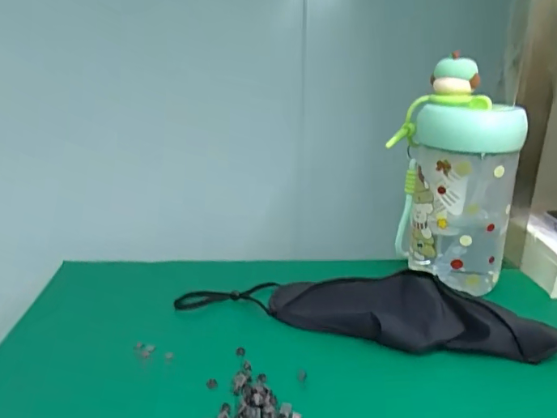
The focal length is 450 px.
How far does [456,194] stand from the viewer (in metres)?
0.386

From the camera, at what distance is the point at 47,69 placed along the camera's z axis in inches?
15.67

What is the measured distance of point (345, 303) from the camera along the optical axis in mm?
341

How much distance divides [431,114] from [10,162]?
435mm

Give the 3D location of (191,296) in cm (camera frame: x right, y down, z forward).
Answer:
(-7.2, 7.4, 38.7)

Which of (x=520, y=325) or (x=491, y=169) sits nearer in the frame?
(x=520, y=325)

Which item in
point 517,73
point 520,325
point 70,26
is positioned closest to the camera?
point 520,325

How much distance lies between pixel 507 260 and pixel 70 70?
1.440 ft

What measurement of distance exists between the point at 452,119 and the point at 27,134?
405 mm

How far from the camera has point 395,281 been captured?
35.5 cm

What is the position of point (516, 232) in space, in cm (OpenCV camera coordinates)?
(23.6, 2.3, 43.5)

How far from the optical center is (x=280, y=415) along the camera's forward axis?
0.846 ft

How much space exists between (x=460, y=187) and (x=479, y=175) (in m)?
0.031

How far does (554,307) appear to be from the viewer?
0.389 metres

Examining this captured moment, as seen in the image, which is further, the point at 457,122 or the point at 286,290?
the point at 286,290

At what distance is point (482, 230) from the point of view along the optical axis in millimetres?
370

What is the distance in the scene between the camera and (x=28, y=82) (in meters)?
0.422

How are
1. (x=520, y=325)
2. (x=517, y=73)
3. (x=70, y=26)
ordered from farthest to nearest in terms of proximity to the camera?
(x=517, y=73) > (x=70, y=26) > (x=520, y=325)

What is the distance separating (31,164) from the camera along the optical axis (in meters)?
0.498

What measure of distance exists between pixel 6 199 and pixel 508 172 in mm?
528

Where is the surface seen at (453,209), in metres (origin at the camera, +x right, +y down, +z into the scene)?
(0.159, 0.000, 0.401)

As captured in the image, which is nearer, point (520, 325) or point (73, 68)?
point (520, 325)

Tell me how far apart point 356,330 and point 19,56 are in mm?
364
